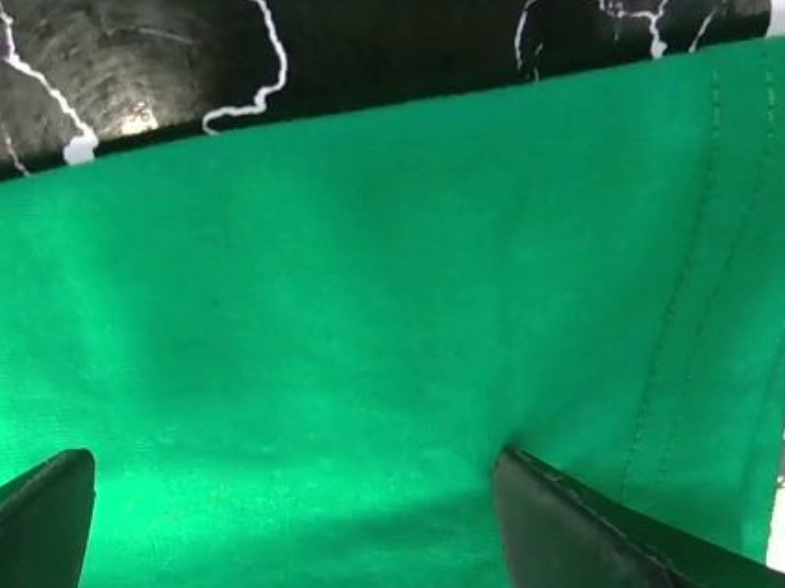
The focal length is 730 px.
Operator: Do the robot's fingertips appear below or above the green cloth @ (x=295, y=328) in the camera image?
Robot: In the camera image, the robot's fingertips are below the green cloth @ (x=295, y=328).
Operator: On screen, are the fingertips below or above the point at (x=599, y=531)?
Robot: In the image, the fingertips are above the point at (x=599, y=531).
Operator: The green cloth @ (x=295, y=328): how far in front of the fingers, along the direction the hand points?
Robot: 15 millimeters in the pointing direction.
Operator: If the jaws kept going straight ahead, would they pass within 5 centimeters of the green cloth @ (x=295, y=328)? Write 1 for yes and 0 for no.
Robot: 1
